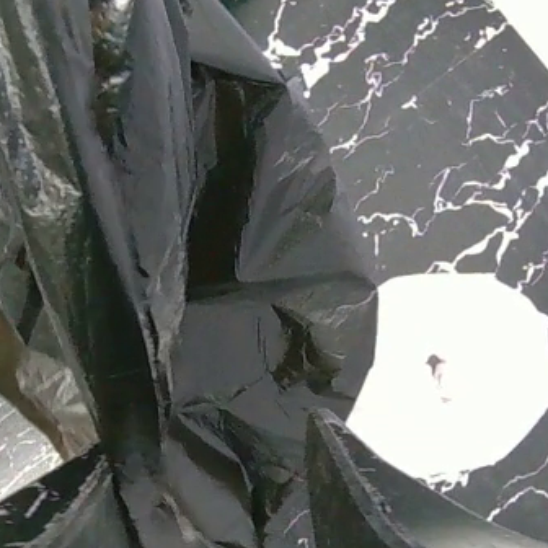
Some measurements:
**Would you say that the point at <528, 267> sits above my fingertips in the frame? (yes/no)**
yes

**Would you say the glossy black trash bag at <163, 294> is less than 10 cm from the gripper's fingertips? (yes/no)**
yes

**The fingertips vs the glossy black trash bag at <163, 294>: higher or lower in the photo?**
lower

